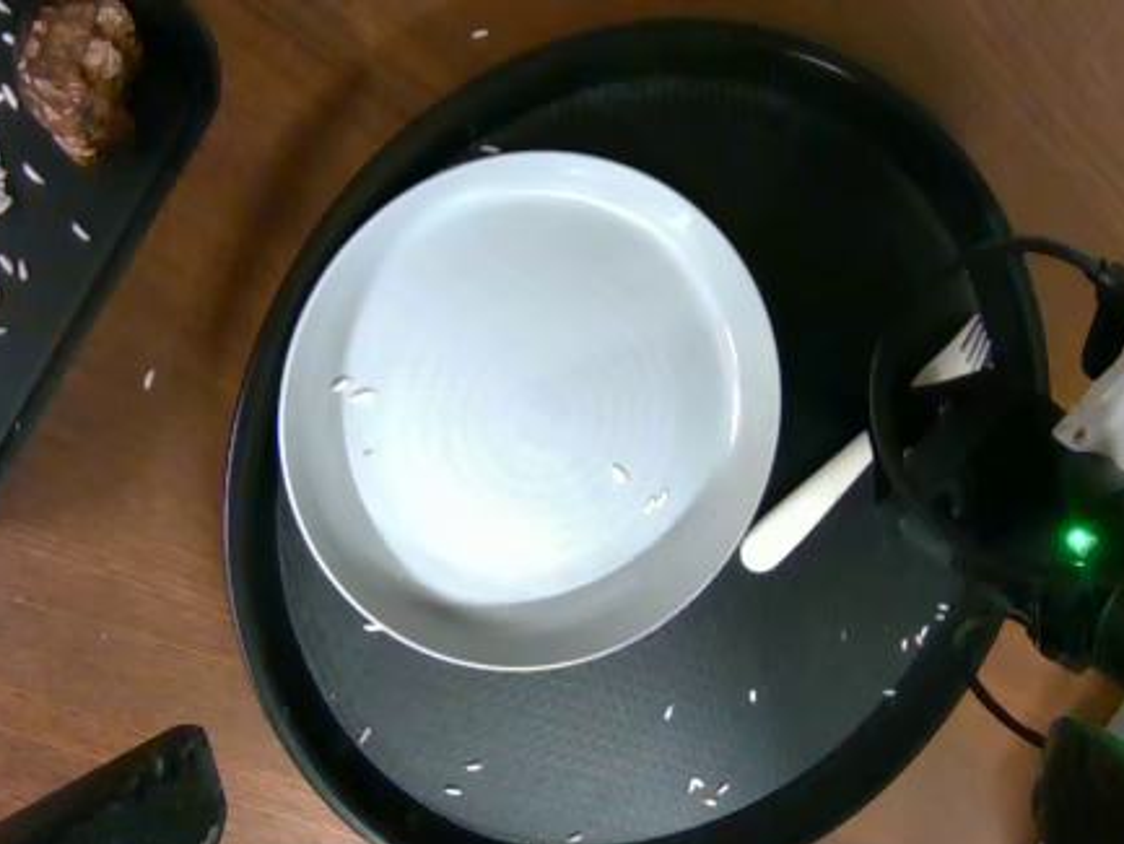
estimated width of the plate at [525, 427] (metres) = 0.189
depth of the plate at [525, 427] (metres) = 0.319
